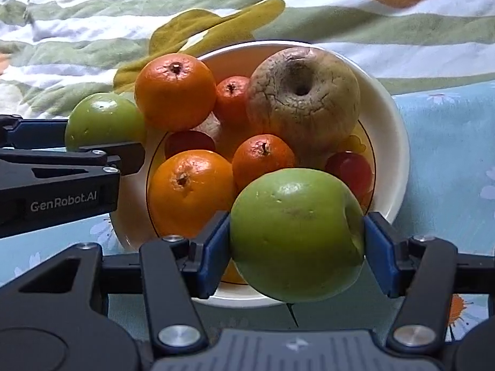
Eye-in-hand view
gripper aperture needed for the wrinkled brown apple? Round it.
7 cm
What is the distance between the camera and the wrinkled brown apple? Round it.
24 cm
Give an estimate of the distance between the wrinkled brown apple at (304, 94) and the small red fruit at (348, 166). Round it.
5 cm
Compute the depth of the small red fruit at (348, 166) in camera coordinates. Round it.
24 cm
